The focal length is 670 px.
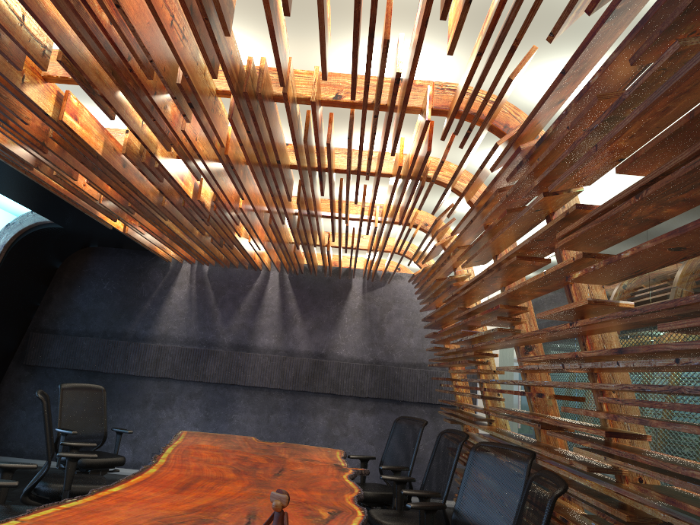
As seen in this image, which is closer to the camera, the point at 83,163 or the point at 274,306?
the point at 83,163

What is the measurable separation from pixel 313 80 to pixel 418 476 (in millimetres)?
7372

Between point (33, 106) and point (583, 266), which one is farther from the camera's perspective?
point (33, 106)

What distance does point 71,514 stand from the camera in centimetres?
335

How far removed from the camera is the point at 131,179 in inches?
213

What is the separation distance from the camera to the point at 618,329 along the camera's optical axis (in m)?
3.11

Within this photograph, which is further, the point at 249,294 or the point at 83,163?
the point at 249,294

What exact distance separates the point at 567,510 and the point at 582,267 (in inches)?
75.6

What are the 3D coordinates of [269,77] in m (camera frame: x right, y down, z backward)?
(-0.45, -1.02, -3.60)

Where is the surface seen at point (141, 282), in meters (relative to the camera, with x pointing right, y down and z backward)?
(-3.08, 0.29, -9.97)

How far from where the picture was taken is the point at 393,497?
6.37 meters

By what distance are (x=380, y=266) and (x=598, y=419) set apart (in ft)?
15.1

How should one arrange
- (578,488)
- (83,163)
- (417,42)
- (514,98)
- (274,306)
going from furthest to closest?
1. (274,306)
2. (83,163)
3. (514,98)
4. (578,488)
5. (417,42)

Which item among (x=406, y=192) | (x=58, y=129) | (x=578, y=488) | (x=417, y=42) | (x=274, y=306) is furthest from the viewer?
(x=274, y=306)

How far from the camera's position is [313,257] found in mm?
8448

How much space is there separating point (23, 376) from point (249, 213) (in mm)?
5289

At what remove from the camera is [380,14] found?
12.1 feet

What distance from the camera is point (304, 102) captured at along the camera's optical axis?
387cm

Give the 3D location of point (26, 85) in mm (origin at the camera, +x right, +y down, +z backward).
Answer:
(-1834, -995, -3658)

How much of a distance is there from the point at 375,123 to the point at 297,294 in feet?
21.3

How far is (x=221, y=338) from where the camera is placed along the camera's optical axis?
9864 millimetres

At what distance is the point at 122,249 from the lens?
10045mm

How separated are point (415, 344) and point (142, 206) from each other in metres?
4.83
